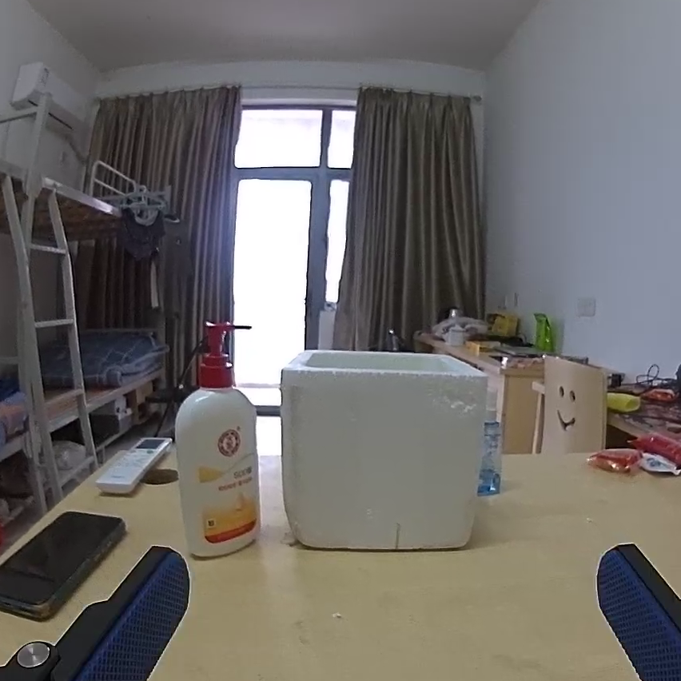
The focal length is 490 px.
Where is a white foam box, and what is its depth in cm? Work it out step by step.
Location: (381, 434)
Opposite edges: (282, 448), (480, 454)
Apparent size = √((480 - 282)² + (454 - 448)²) = 198 px
Real size ≈ 17.0 cm
Distance = focal length × real size / apparent size = 490 × 17.0 / 198 = 42.1 cm
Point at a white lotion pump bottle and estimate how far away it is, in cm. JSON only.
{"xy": [217, 455], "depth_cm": 38.4}
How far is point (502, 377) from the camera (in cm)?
190.8
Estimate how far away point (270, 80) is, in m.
3.361
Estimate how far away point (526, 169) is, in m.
2.930
